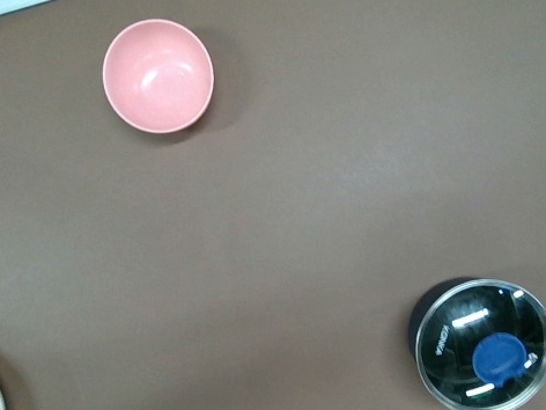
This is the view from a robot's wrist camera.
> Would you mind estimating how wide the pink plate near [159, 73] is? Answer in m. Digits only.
0.138
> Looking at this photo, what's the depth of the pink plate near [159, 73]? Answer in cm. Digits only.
58.7
